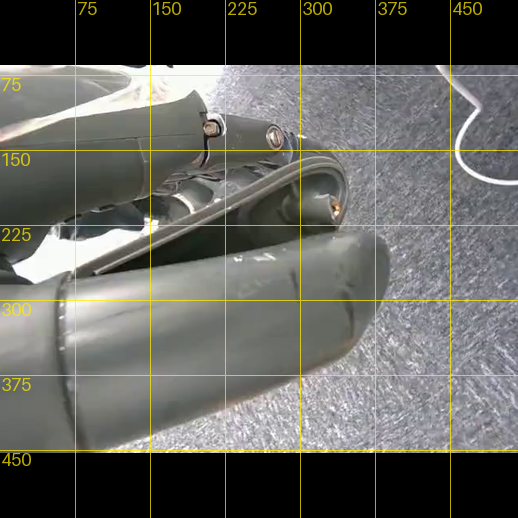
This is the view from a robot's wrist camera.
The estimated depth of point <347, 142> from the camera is 0.788 meters.
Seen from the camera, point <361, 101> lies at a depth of 0.801 meters.
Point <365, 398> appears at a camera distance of 0.595 meters.
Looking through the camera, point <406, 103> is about 0.730 meters away.
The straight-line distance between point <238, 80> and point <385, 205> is 0.734 meters.
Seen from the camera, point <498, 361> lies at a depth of 0.502 meters.
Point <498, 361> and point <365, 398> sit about 0.210 meters from each other.
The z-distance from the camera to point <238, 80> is 1.139 meters.
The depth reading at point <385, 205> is 0.687 meters.
